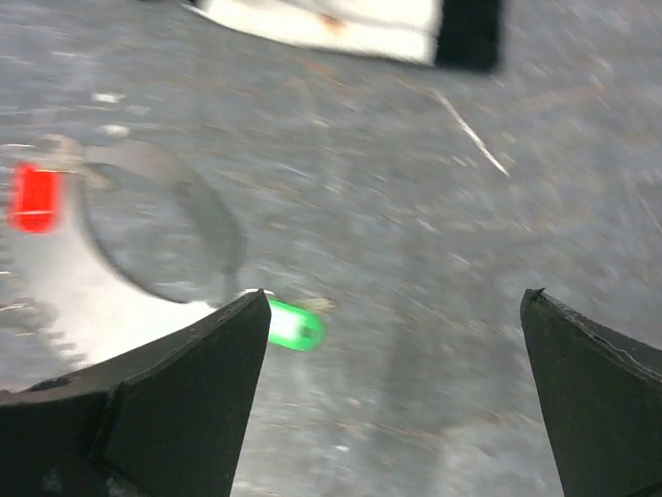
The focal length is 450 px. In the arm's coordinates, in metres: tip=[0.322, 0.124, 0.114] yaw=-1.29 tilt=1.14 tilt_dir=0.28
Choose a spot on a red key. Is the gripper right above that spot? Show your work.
Red key: pixel (37, 186)
Going straight down, the gripper lands at: (398, 326)
Gap right in the image ≈ -0.218 m
Gap up in the image ≈ 0.084 m
Image right, in the arm's axes = (cos(yaw), sin(yaw)) = (cos(-1.29), sin(-1.29)) = (0.277, -0.961)
Image up, in the arm's axes = (-sin(yaw), cos(yaw)) = (0.961, 0.277)
Move = gap right * image right + gap up * image up = -0.218 * (0.277, -0.961) + 0.084 * (0.961, 0.277) = (0.020, 0.233) m
New position = tip + move = (0.322, 0.124) + (0.020, 0.233) = (0.342, 0.357) m
Length of the move = sqrt(0.020^2 + 0.233^2) = 0.234 m
Lined up (within 0.02 m)? 0.234 >= 0.02, so no
